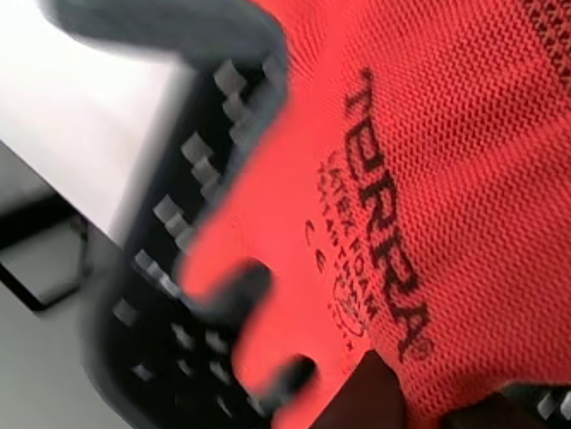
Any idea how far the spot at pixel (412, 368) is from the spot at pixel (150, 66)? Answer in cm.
20.5
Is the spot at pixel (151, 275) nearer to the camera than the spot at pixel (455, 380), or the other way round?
spot at pixel (455, 380)
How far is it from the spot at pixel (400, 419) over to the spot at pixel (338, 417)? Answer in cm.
0.8
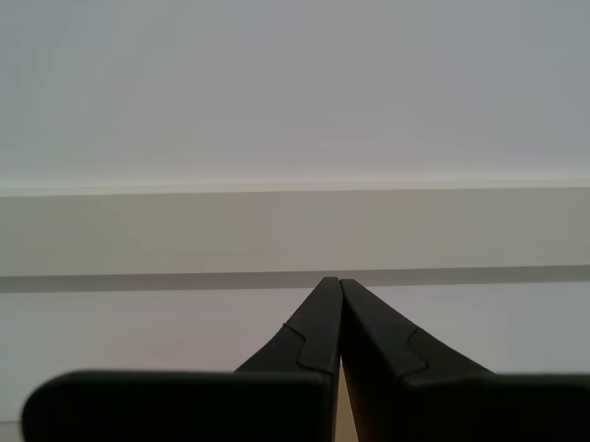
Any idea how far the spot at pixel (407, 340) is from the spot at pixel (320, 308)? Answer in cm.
2.2
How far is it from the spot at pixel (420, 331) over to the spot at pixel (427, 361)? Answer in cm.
1.2
